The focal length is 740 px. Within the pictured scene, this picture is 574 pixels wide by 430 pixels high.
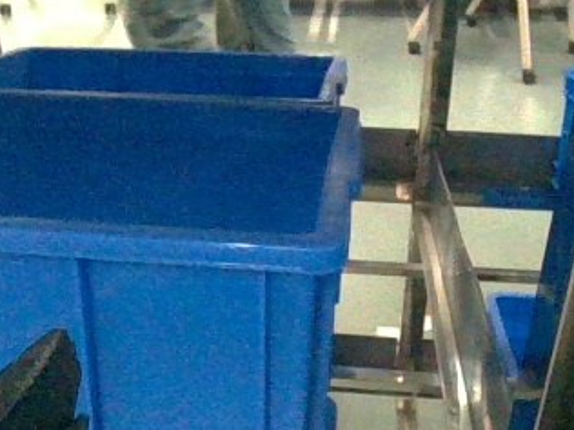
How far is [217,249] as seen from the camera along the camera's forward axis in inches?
14.34

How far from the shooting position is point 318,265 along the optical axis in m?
0.361

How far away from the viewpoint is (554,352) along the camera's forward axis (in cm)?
28.6

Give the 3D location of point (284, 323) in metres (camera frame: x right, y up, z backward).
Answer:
(-0.001, -0.057, -0.391)

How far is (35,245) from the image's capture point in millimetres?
379

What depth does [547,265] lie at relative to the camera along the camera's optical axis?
0.306 m

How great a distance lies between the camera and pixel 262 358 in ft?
1.291

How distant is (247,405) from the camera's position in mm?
412

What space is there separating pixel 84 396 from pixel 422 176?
0.716m

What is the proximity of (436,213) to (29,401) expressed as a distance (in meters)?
0.878

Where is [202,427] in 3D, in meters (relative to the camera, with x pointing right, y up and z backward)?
(-0.048, -0.121, -0.423)

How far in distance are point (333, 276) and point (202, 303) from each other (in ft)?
0.231

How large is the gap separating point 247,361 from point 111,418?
0.306 feet

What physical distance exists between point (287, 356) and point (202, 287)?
0.200 feet

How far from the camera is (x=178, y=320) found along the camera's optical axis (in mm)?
395

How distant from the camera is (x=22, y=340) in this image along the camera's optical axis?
1.354 feet

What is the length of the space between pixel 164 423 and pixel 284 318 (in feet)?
0.332

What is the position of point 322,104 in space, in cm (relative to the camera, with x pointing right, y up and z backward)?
(3.4, 10.7, -70.2)
